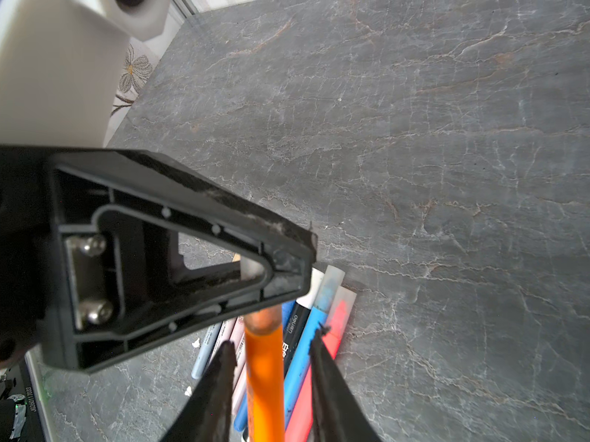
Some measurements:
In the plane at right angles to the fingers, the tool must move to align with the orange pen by 0.0 inches to the left and 0.1 inches down.
